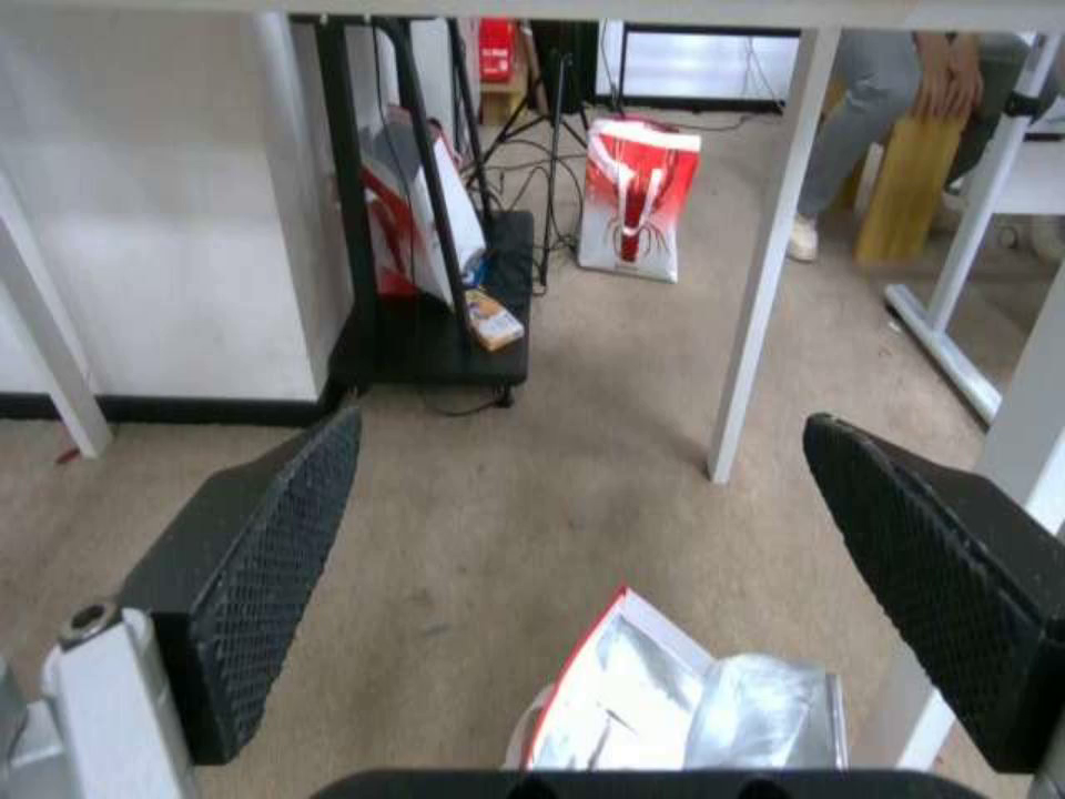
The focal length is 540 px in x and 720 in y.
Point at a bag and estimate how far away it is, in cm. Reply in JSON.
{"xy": [641, 162], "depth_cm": 142.2}
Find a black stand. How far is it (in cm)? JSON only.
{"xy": [397, 340], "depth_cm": 117.3}
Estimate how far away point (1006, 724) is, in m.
0.07
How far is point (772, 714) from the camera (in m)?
0.43
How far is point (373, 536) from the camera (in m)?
0.92
